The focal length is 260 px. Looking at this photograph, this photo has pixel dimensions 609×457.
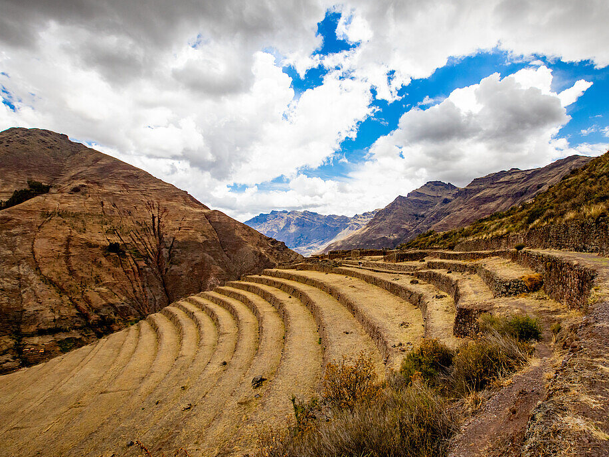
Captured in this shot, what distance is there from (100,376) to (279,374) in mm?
14923

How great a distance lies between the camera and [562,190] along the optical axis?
59.2 ft

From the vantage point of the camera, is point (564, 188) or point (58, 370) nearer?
point (564, 188)

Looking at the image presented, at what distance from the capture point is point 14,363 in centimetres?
2587

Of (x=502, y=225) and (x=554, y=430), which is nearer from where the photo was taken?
(x=554, y=430)

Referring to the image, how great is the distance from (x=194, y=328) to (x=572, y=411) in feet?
77.3

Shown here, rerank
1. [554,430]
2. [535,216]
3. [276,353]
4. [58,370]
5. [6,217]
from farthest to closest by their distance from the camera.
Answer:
[6,217], [58,370], [535,216], [276,353], [554,430]

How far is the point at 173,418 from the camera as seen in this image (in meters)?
10.2

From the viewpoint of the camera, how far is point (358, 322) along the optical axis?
12694 mm

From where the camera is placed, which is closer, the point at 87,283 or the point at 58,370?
the point at 58,370

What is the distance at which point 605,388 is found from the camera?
2.79 meters

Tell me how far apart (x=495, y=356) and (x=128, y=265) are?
51.3m

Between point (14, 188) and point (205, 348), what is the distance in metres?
68.9

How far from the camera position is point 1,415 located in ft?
52.4

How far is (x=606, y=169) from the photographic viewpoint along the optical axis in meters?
13.8

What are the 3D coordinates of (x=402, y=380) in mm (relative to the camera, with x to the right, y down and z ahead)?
(2271, 3505, 5984)

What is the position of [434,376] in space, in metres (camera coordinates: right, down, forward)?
(2.97, 3.34, 5.83)

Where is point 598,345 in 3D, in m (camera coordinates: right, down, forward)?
(4.26, 1.70, 3.53)

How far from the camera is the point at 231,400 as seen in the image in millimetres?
9914

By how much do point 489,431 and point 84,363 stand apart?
27.4 metres

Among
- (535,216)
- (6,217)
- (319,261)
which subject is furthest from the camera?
(6,217)

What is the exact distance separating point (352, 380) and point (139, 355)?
19521 millimetres

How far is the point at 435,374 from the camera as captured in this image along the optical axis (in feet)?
19.1
